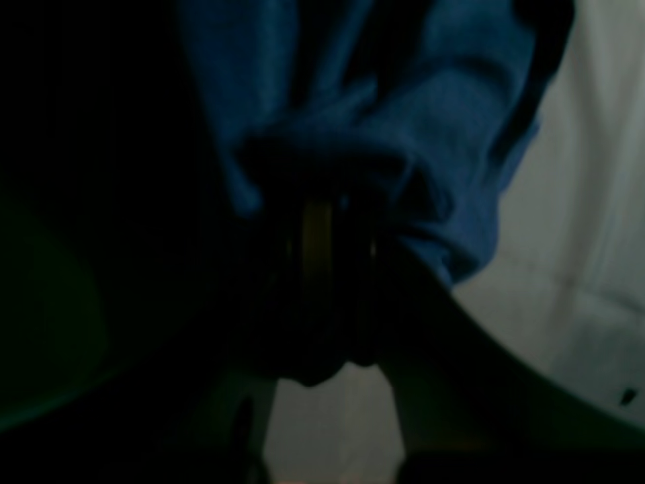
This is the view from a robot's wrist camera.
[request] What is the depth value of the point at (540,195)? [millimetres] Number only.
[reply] 237
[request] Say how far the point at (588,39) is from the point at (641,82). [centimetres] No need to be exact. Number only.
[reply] 7
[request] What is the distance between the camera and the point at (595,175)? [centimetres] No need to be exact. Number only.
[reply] 26
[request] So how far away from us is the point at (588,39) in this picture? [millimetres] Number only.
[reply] 231
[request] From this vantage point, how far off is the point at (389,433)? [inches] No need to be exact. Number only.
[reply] 8
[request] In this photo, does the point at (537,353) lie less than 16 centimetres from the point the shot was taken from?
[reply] no
